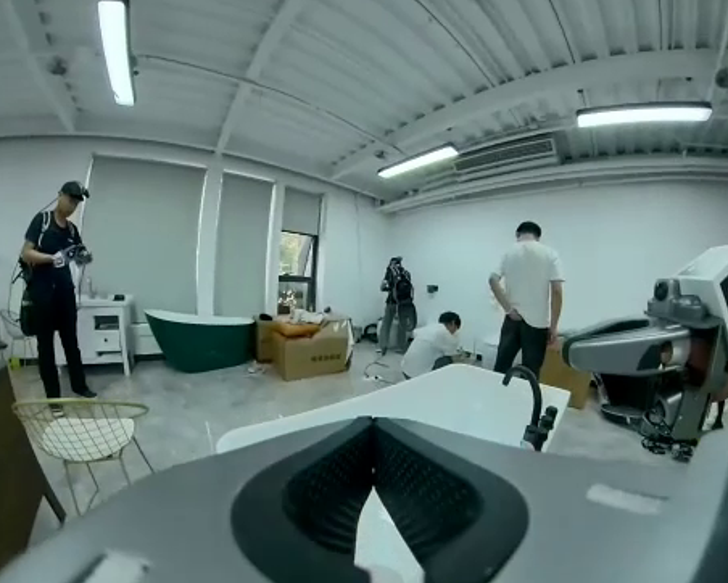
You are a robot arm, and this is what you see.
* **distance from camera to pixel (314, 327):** 2506 millimetres
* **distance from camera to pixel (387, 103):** 2047 millimetres
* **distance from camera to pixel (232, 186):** 2970 millimetres
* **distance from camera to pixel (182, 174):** 2501 millimetres
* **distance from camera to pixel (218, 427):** 1414 millimetres
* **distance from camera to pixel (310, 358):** 2430 millimetres
